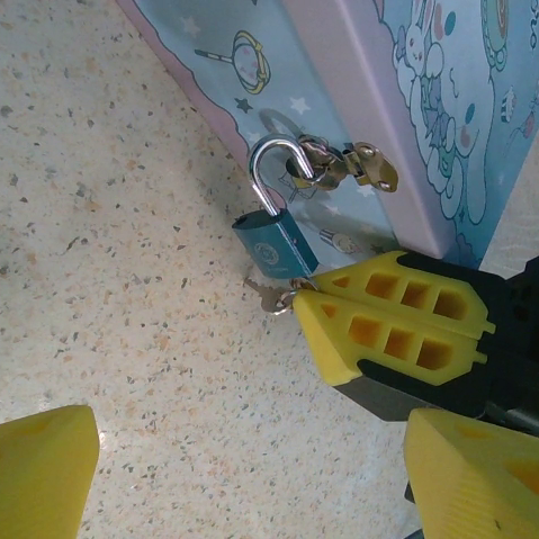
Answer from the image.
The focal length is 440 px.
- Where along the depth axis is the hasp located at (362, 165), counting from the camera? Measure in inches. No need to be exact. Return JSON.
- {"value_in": 5}
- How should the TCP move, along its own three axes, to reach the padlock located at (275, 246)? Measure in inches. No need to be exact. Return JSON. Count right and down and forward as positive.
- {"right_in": 0, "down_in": 0, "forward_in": 3}
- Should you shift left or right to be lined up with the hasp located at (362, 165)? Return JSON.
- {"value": "right"}
